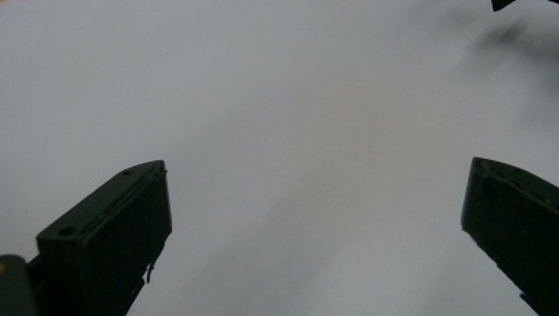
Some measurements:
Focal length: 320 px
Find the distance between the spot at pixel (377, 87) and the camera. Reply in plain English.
Approximately 10.9 in.
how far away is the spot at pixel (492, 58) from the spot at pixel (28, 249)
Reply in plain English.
My estimate is 16.0 in.
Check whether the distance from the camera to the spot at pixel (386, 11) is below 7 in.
Nope
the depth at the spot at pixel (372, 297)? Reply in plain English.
6.7 in from the camera.
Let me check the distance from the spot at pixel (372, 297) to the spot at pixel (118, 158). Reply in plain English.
~7.1 in
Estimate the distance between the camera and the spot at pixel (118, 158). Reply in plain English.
It's roughly 8.4 in from the lens.
